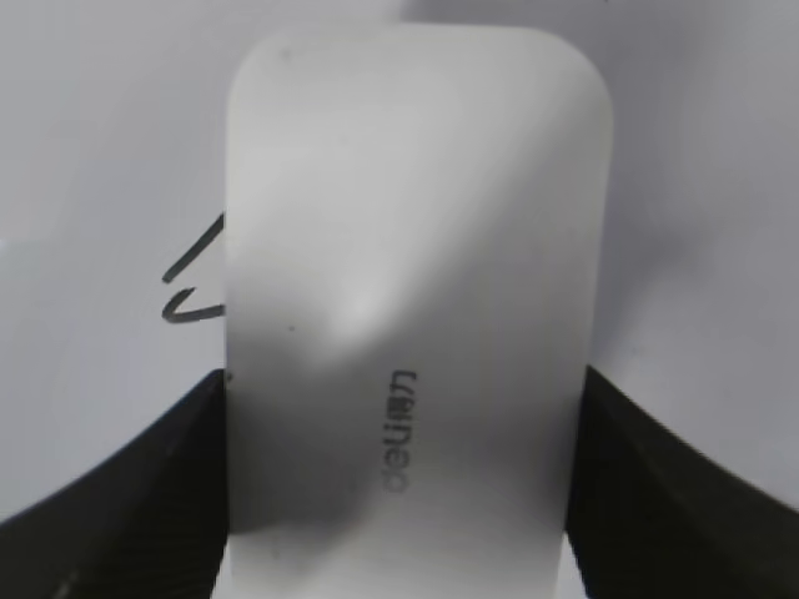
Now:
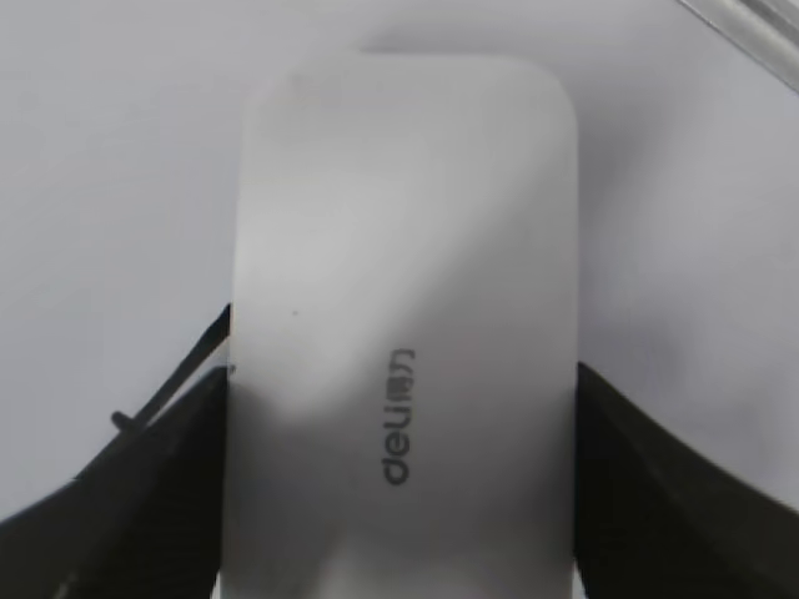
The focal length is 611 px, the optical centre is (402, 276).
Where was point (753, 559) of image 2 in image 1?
on the gripper
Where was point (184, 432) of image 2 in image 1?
on the gripper
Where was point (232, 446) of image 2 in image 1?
on the gripper
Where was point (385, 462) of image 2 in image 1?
moved
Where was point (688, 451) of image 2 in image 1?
on the gripper
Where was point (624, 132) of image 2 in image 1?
out of view
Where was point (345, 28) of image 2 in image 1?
out of view
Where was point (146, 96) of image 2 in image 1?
out of view
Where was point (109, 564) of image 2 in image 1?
on the gripper
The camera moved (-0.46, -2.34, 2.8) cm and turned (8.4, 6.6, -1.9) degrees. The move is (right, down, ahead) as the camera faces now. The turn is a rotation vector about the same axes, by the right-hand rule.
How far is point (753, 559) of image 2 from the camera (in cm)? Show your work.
In image 1: it moves with the camera, so can't triangulate
Depth ≈ 6.2 cm
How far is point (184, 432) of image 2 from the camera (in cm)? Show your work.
In image 1: it moves with the camera, so can't triangulate
Depth ≈ 9.0 cm
